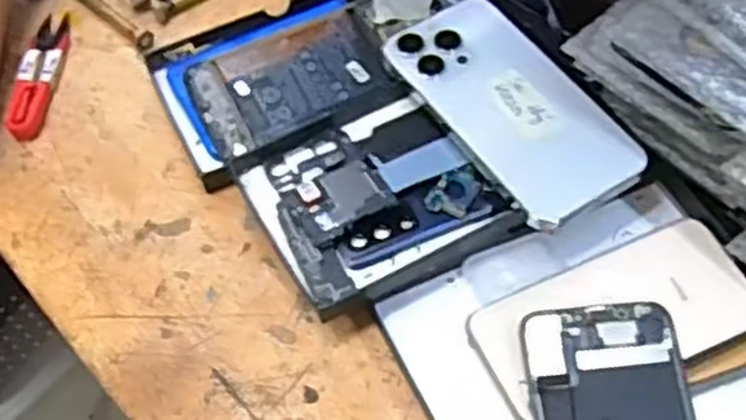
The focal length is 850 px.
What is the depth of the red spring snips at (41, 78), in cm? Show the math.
Edges: (66, 13), (22, 143)
True size ~ 8.4 cm
Apparent size = sqrt((66 - 22)**2 + (143 - 13)**2) = 137 px
Depth = focal length * true size / apparent size = 850 * 8.4 / 137 = 52.1 cm
